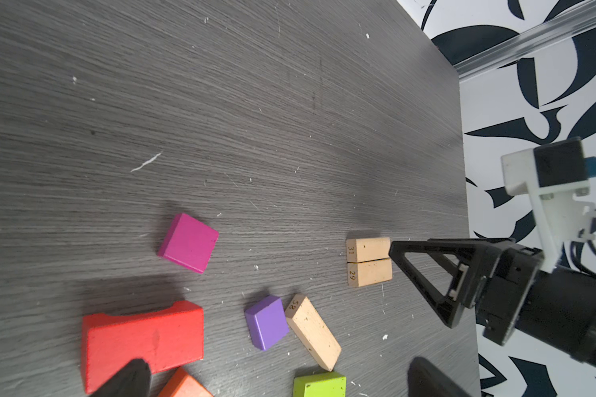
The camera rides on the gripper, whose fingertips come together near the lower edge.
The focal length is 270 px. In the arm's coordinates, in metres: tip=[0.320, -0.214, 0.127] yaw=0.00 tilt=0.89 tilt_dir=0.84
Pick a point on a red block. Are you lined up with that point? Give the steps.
Red block: pixel (160, 338)
Going straight down, the gripper lands at: (182, 331)
Offset right in the picture ~ -0.012 m
Offset up in the picture ~ -0.002 m
Picture right, in the arm's axes = (cos(yaw), sin(yaw)) = (cos(0.00), sin(0.00)) = (1.000, 0.000)
Picture up, in the arm's axes = (-sin(yaw), cos(yaw)) = (0.000, 1.000)
Move = offset right * picture right + offset up * picture up = -0.012 * (1.000, 0.000) + (-0.002) * (0.000, 1.000) = (-0.012, -0.002) m
New position = tip + move = (0.320, -0.214) + (-0.012, -0.002) = (0.308, -0.216) m
Distance to move = sqrt((-0.012)**2 + (-0.002)**2) = 0.012 m
Lined up (within 0.02 m)? 0.012 < 0.02, so yes
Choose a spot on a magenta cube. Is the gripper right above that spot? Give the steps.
Magenta cube: pixel (190, 240)
Going straight down, the gripper lands at: (182, 331)
Offset right in the picture ~ 0.008 m
Offset up in the picture ~ 0.051 m
Picture right, in the arm's axes = (cos(yaw), sin(yaw)) = (cos(0.00), sin(0.00)) = (1.000, 0.000)
Picture up, in the arm's axes = (-sin(yaw), cos(yaw)) = (0.000, 1.000)
Move = offset right * picture right + offset up * picture up = 0.008 * (1.000, 0.000) + 0.051 * (0.000, 1.000) = (0.008, 0.051) m
New position = tip + move = (0.320, -0.214) + (0.008, 0.051) = (0.328, -0.163) m
Distance to move = sqrt(0.008**2 + 0.051**2) = 0.052 m
Lined up (within 0.02 m)? 0.052 >= 0.02, so no
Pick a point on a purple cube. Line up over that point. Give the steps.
Purple cube: pixel (267, 321)
Going straight down, the gripper lands at: (182, 331)
Offset right in the picture ~ 0.075 m
Offset up in the picture ~ -0.006 m, ignoring height (the point only appears above the landing spot because of the viewpoint)
Picture right, in the arm's axes = (cos(yaw), sin(yaw)) = (cos(0.00), sin(0.00)) = (1.000, 0.000)
Picture up, in the arm's axes = (-sin(yaw), cos(yaw)) = (0.000, 1.000)
Move = offset right * picture right + offset up * picture up = 0.075 * (1.000, 0.000) + (-0.006) * (0.000, 1.000) = (0.075, -0.006) m
New position = tip + move = (0.320, -0.214) + (0.075, -0.006) = (0.395, -0.220) m
Distance to move = sqrt(0.075**2 + (-0.006)**2) = 0.075 m
Lined up before the move (within 0.02 m)? 0.075 >= 0.02, so no
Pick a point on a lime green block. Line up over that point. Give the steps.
Lime green block: pixel (317, 391)
Going straight down, the gripper lands at: (182, 331)
Offset right in the picture ~ 0.136 m
Offset up in the picture ~ -0.072 m
Picture right, in the arm's axes = (cos(yaw), sin(yaw)) = (cos(0.00), sin(0.00)) = (1.000, 0.000)
Picture up, in the arm's axes = (-sin(yaw), cos(yaw)) = (0.000, 1.000)
Move = offset right * picture right + offset up * picture up = 0.136 * (1.000, 0.000) + (-0.072) * (0.000, 1.000) = (0.136, -0.072) m
New position = tip + move = (0.320, -0.214) + (0.136, -0.072) = (0.456, -0.286) m
Distance to move = sqrt(0.136**2 + (-0.072)**2) = 0.154 m
Lined up before the move (within 0.02 m)? 0.154 >= 0.02, so no
